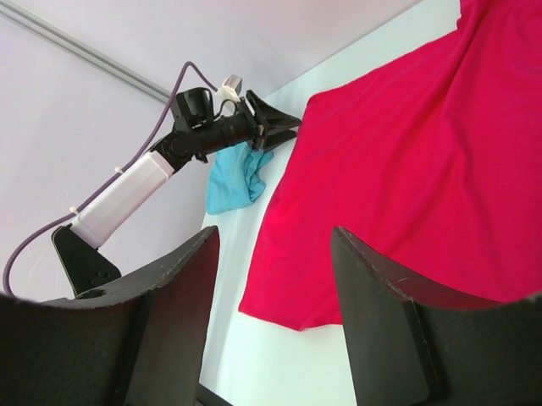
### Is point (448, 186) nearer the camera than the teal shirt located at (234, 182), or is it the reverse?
point (448, 186)

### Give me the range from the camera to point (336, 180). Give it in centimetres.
approximately 57.6 cm

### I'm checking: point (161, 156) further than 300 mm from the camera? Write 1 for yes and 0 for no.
1

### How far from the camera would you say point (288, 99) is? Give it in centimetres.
approximately 81.4 cm

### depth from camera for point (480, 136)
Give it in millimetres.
approximately 400 mm

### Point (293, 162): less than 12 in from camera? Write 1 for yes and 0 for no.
0

